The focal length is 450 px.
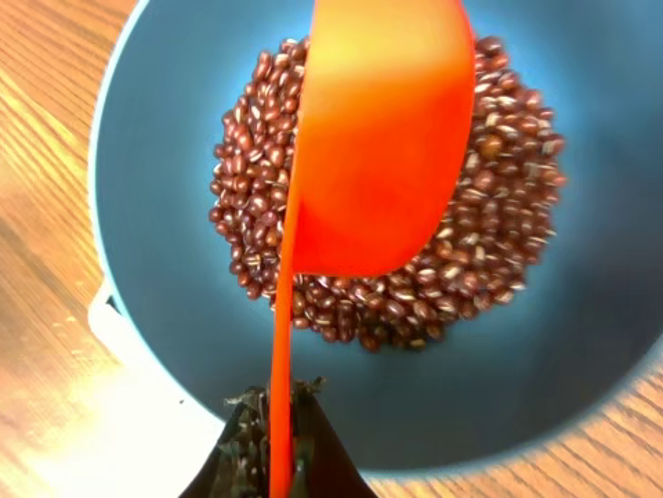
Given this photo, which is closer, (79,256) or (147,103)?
(147,103)

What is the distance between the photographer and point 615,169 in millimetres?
139

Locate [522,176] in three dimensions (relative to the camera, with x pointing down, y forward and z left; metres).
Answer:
(-0.025, 0.160, -0.065)

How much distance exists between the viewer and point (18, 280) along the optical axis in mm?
260

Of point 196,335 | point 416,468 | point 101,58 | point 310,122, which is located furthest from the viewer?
point 101,58

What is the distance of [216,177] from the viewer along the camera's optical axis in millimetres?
176

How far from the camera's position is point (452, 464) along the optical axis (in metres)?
0.114

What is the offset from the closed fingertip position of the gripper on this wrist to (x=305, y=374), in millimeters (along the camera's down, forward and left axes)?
(9, 62, 0)

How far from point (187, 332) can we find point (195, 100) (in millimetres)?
87

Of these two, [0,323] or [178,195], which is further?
[0,323]

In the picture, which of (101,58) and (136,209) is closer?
(136,209)

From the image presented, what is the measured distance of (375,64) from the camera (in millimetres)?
94

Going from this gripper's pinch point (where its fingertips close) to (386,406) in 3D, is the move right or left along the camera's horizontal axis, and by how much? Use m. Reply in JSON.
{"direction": "right", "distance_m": 0.026}

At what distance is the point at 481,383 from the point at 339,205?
0.253 feet

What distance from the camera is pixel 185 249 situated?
0.159 metres

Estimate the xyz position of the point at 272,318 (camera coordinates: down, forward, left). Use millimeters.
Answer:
(27, 169, 23)

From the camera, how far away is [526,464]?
0.690 ft

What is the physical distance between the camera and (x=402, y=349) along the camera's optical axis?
0.168m

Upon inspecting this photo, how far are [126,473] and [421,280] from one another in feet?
0.692

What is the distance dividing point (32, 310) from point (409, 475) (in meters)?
0.250

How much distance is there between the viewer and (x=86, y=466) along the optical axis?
0.833 ft

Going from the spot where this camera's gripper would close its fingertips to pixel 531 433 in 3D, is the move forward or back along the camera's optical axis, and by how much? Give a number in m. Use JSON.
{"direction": "forward", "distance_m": 0.018}

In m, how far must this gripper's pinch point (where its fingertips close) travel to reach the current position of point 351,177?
0.052

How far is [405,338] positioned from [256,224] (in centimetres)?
7.0

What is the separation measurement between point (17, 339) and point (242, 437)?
267 millimetres

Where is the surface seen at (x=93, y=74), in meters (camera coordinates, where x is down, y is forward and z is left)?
(-0.102, 0.248, 0.139)

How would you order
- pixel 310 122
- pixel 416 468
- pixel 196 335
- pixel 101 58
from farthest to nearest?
1. pixel 101 58
2. pixel 196 335
3. pixel 416 468
4. pixel 310 122
